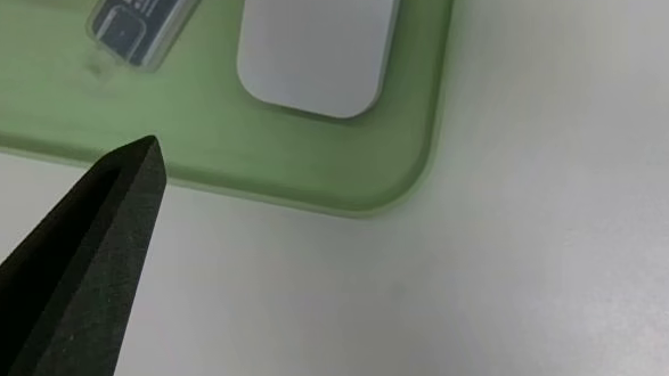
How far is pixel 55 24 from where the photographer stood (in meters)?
0.36

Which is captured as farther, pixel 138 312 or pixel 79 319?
pixel 138 312

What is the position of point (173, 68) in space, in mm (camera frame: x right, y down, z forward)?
(-73, -55, 346)

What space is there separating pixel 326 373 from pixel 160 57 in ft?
0.53

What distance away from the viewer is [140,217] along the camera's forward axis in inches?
4.47

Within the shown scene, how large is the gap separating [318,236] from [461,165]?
0.07 meters

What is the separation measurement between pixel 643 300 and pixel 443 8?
0.15 meters

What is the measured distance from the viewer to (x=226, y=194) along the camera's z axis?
0.34m

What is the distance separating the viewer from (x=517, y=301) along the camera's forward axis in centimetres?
31.4

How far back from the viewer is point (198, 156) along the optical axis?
0.34 m

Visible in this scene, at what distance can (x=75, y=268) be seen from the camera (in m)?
0.09

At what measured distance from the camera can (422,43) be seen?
12.47 inches

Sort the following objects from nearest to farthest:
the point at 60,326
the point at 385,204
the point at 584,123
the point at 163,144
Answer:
1. the point at 60,326
2. the point at 584,123
3. the point at 385,204
4. the point at 163,144

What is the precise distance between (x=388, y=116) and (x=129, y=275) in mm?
224

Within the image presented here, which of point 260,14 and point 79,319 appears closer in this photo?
point 79,319

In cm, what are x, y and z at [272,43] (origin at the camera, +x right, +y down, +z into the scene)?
(-2.5, -5.9, 30.4)

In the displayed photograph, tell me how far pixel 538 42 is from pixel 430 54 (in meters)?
0.05

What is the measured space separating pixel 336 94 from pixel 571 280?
4.97 inches

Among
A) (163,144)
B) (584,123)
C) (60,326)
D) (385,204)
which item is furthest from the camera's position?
(163,144)

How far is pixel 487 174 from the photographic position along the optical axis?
0.31 m

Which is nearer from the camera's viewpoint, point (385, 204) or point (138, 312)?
point (385, 204)

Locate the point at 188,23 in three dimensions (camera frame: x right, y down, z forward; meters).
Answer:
(-0.066, -0.075, 0.343)

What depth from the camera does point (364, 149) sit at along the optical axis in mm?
326
